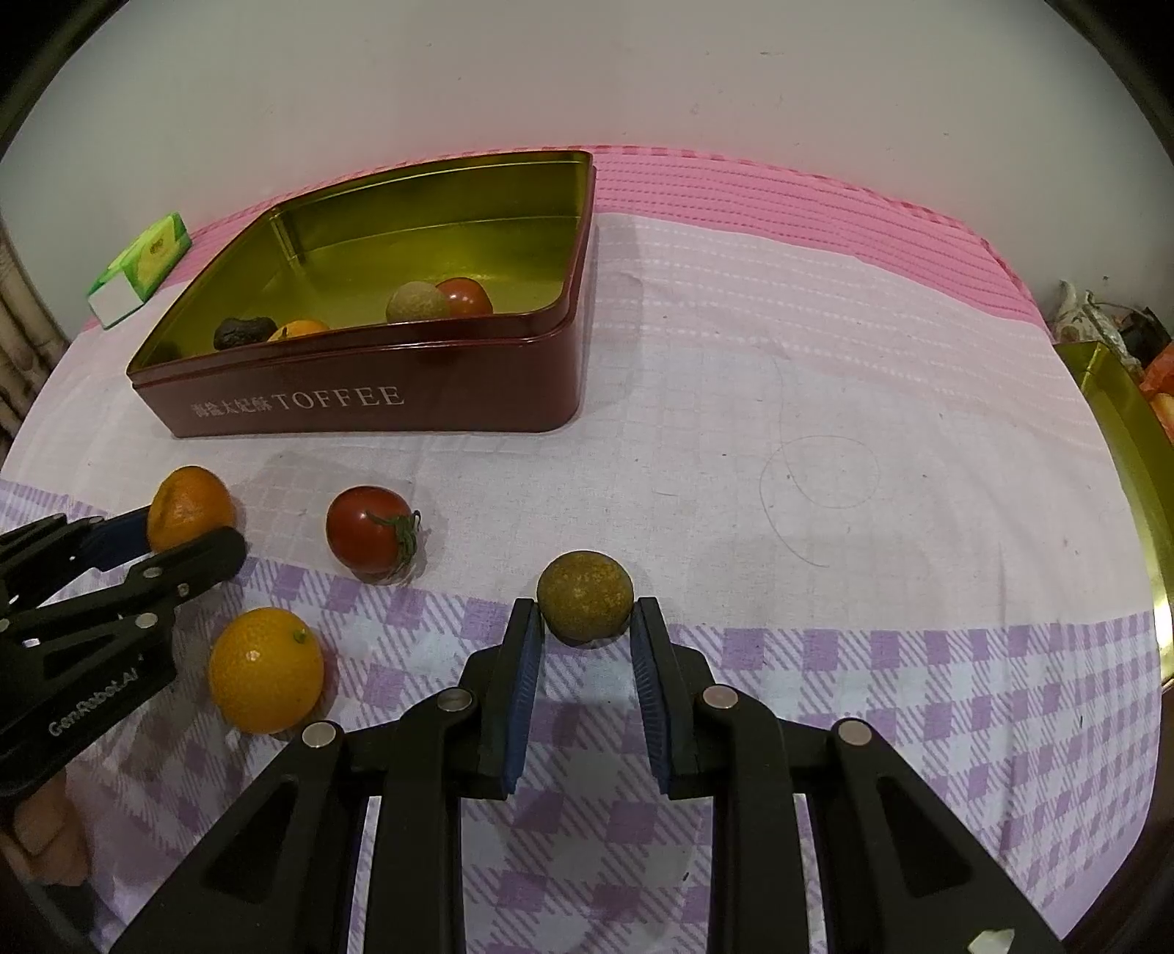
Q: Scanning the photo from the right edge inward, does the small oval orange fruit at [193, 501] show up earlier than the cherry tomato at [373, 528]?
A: no
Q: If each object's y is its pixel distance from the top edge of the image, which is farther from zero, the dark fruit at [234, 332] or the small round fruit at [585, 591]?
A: the small round fruit
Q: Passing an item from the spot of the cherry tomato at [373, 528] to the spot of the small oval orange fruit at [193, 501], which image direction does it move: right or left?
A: left
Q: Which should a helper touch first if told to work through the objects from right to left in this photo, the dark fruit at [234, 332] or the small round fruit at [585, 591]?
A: the small round fruit
